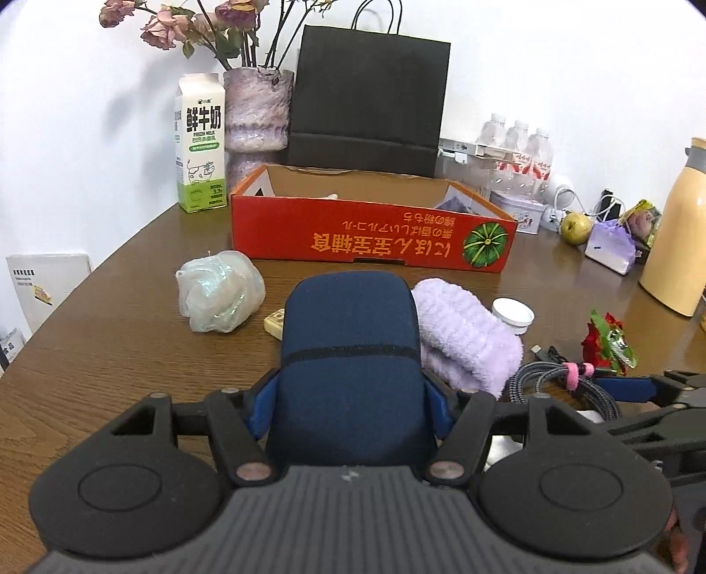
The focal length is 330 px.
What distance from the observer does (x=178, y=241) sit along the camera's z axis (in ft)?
1.231

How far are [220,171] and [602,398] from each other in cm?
56.5

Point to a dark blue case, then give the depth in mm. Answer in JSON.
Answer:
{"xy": [348, 353], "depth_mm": 140}

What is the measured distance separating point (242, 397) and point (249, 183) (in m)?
0.328

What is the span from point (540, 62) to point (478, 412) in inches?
31.80

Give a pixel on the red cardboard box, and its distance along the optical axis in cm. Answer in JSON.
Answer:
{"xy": [370, 234], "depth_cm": 33.8}

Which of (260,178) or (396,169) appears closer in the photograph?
(260,178)

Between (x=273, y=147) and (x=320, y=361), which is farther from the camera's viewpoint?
(x=273, y=147)

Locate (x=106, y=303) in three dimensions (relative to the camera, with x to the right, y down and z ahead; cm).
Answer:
(-22.7, 0.8, 24.4)

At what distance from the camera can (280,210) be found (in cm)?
31.5

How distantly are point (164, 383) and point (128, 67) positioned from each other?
70.5 centimetres

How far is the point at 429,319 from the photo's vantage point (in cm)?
21.2

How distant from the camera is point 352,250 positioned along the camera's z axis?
34.7cm

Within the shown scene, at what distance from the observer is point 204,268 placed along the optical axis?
0.209 m

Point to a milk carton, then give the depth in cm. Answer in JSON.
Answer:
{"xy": [199, 145], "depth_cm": 43.5}

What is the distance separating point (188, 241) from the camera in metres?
0.376

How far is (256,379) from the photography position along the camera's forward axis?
197mm

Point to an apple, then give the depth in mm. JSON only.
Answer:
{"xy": [576, 226], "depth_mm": 540}

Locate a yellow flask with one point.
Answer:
(679, 238)

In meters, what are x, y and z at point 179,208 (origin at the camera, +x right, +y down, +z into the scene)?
(-0.294, -0.147, 0.496)

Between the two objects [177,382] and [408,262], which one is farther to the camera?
[408,262]

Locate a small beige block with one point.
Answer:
(274, 324)

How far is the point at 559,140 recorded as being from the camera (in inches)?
24.09
